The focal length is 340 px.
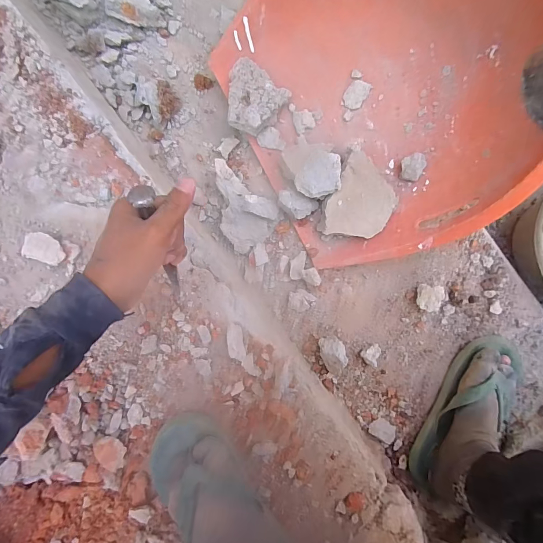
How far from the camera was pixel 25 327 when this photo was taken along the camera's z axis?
0.758 ft

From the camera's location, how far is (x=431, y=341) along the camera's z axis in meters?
0.56

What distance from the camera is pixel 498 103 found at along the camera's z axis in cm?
51.4

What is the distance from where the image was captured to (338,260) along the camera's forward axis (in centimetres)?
54.7

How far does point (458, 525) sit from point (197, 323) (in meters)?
0.48

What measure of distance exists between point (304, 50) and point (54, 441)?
0.66 m

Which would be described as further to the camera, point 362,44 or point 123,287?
point 362,44

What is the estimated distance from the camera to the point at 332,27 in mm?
518

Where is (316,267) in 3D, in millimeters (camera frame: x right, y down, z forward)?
(74, -7, 558)

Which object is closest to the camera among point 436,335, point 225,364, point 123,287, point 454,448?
point 123,287

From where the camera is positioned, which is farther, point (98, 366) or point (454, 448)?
point (454, 448)

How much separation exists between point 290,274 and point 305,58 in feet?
1.12

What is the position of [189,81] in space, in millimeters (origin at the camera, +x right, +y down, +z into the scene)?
(-139, -320, 577)

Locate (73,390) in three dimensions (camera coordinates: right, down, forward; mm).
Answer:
(-255, 153, 440)

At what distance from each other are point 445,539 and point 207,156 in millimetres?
690

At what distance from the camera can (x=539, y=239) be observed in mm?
505

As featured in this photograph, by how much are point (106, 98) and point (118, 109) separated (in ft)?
0.08

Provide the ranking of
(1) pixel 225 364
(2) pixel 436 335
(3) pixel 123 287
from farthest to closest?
1. (2) pixel 436 335
2. (1) pixel 225 364
3. (3) pixel 123 287

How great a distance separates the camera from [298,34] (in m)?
0.52

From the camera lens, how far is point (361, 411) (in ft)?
1.86

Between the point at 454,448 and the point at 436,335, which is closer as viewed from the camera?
the point at 454,448

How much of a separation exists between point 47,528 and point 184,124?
619mm

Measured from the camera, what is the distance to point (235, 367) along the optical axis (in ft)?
1.43
